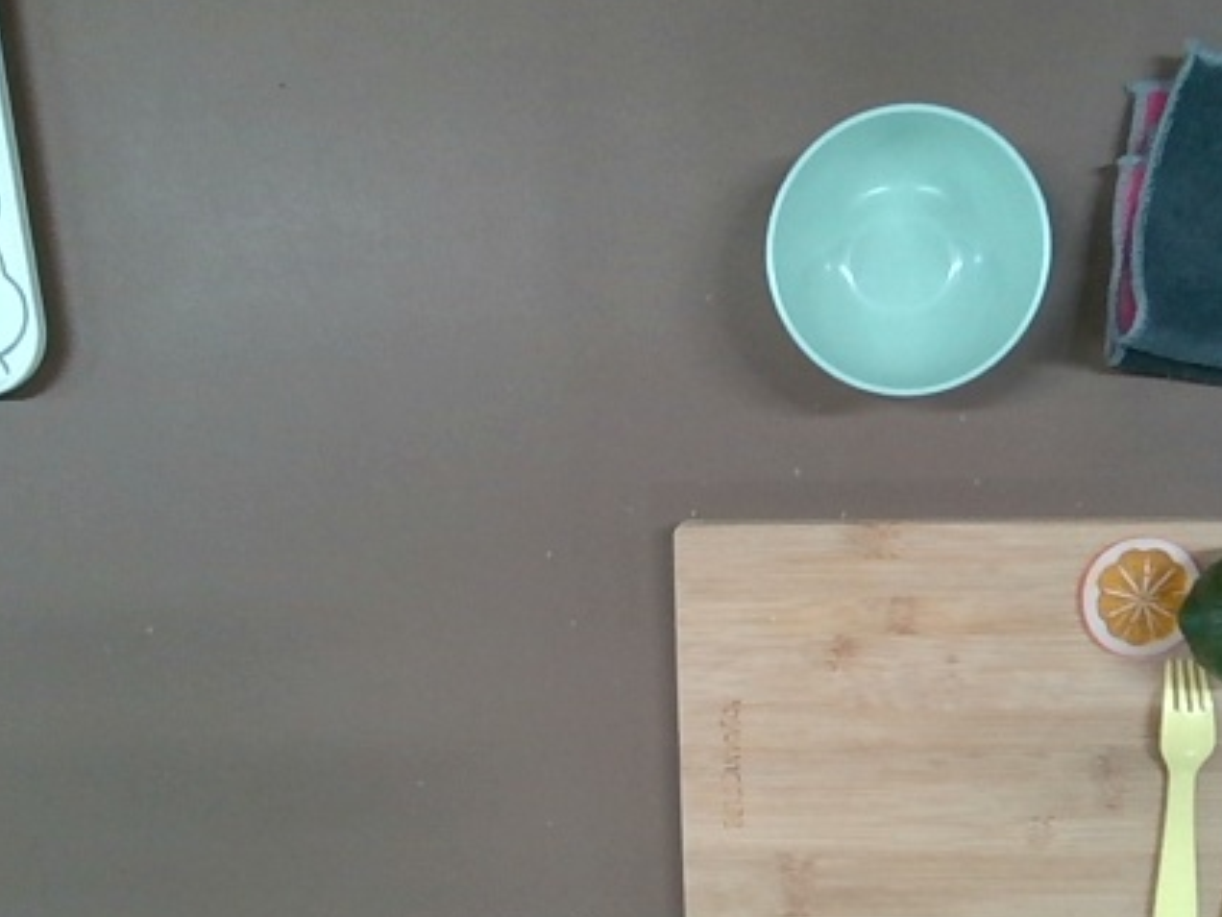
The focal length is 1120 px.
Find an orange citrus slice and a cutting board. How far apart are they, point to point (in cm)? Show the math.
Orange citrus slice: pixel (1134, 592), depth ≈ 52.8 cm
Cutting board: pixel (920, 765), depth ≈ 55.5 cm
Gap across the image ≈ 13.0 cm
Depth gap = 55.5 − 52.8 = 2.7 cm
Distance = √(gap across the image² + depth gap²) = √(13.0² + 2.7²) = 13.3 cm
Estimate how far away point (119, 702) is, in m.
0.589
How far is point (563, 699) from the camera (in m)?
0.574
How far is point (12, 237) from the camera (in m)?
0.544
